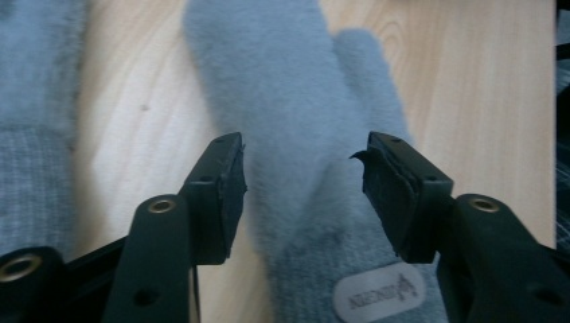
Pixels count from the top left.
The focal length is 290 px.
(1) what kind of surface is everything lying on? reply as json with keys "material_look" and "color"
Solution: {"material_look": "wood grain", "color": "light brown"}
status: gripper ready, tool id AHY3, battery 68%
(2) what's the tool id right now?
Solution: it's AHY3
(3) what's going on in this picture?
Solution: a black two-fingered gripper is held over a fuzzy grey glove with a label on its cuff, with part of another grey fabric item off to the left.
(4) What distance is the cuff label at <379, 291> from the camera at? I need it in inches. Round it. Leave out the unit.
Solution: 5
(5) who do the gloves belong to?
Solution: can't tell who owns them from the photo.
